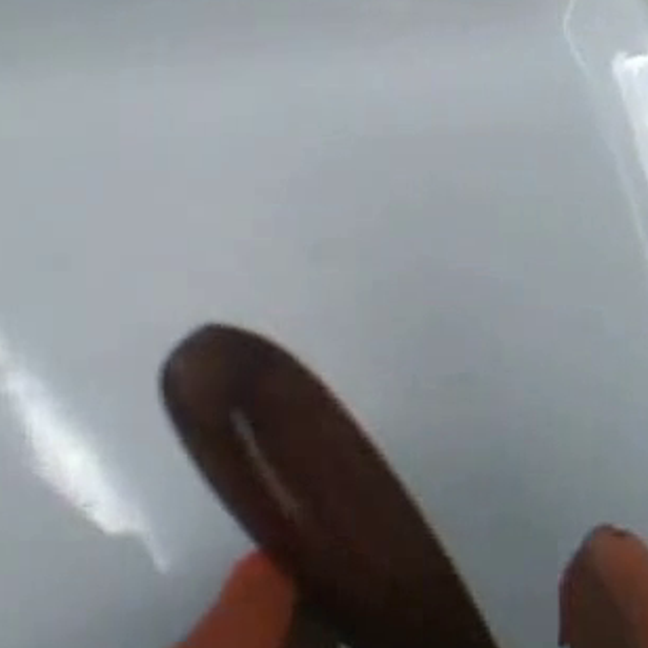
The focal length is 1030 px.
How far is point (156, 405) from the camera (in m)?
0.142
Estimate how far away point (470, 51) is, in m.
0.189
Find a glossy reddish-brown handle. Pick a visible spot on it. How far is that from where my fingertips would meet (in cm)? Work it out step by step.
Where the fingertips would meet: at (467, 602), depth ≈ 12.0 cm
Glossy reddish-brown handle: at (280, 451), depth ≈ 9.3 cm
Forward = object depth - fingertip depth = 9.3 - 12.0 = -2.7 cm
Right of the fingertips ≈ -1.7 cm
Down from the fingertips ≈ -2.1 cm
Total distance = sqrt(forward^2 + right^2 + down^2) = sqrt((-2.7)^2 + (-1.7)^2 + (-2.1)^2) = 3.8 cm
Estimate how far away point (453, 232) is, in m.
0.178
